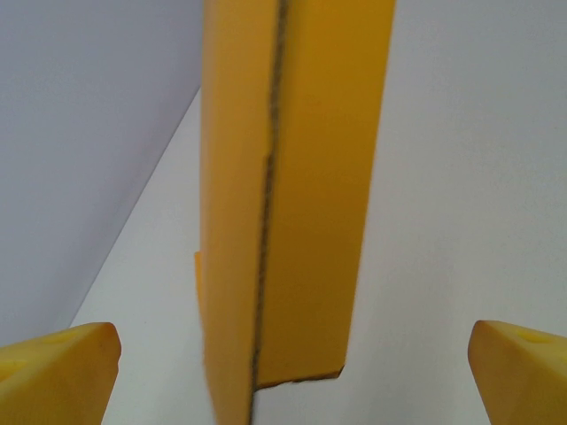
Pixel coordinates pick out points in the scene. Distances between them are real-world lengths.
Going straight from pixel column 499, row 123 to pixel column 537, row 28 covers 10cm.
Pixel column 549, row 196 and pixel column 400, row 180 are 10cm apart.
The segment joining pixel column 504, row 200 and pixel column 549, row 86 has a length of 10cm.
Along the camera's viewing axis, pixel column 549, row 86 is 26cm out.
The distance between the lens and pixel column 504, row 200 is 24cm.
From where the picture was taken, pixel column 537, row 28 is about 29cm away.
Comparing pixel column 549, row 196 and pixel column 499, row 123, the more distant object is pixel column 499, row 123.
